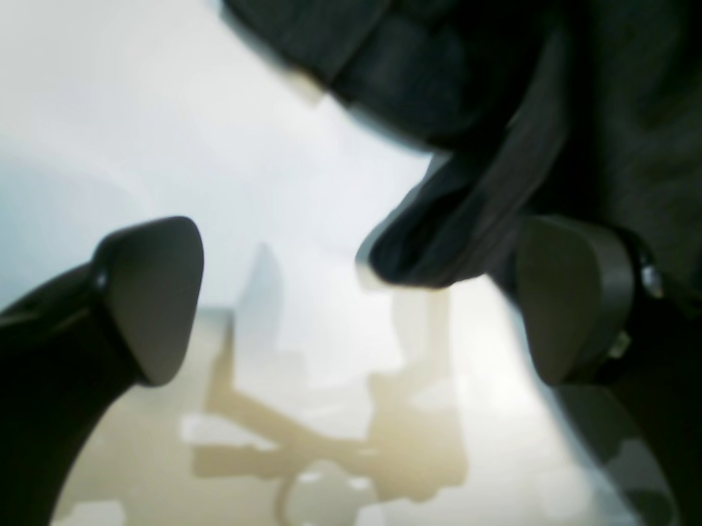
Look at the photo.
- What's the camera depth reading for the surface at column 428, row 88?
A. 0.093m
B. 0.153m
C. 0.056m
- B.
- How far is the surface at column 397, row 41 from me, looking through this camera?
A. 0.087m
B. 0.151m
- B.
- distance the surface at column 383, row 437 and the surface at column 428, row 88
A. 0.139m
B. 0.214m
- A.
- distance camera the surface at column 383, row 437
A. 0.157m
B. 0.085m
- A.
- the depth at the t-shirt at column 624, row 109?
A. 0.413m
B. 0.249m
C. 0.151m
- C.
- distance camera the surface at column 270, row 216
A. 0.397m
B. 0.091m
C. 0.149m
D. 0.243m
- C.
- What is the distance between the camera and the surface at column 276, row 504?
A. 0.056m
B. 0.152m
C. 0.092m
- B.
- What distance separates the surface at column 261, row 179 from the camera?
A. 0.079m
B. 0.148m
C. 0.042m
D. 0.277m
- B.
